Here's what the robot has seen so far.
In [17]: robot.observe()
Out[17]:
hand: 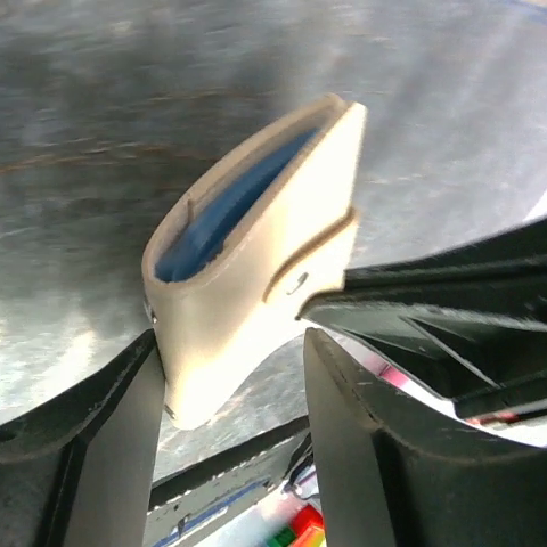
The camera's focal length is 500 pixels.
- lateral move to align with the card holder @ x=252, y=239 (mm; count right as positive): +5
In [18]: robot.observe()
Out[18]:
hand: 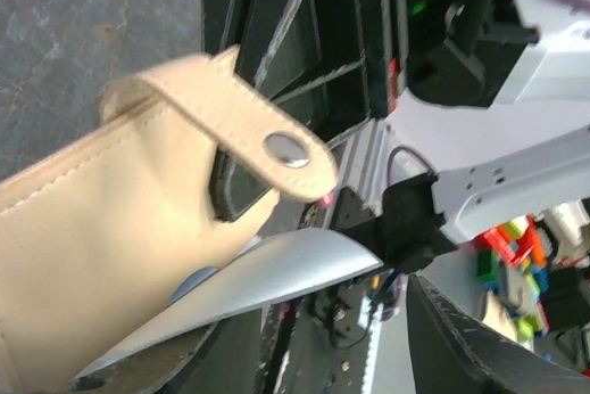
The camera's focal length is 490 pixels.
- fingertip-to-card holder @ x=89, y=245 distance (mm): 70
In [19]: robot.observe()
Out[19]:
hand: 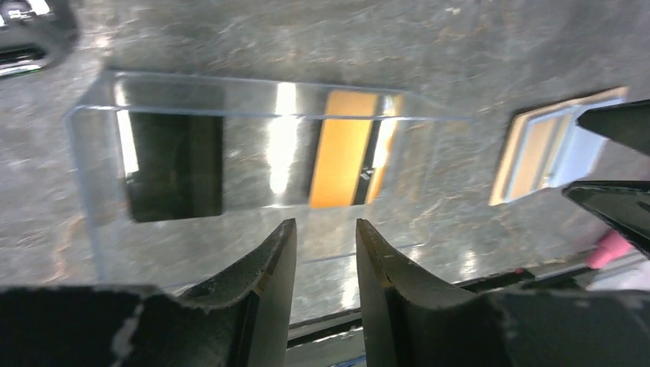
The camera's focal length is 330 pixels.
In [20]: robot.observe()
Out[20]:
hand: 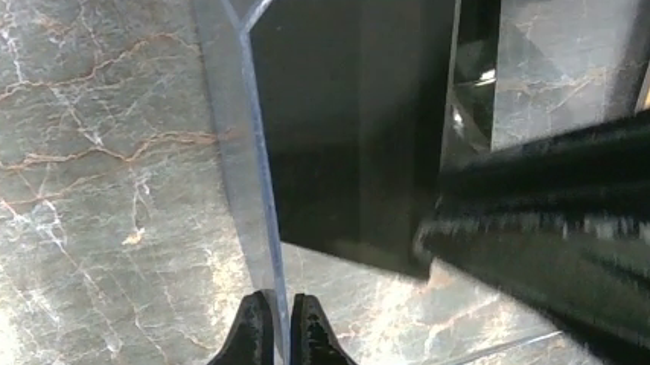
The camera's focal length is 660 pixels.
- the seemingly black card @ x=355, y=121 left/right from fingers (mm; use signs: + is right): +16
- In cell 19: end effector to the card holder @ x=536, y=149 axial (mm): 157
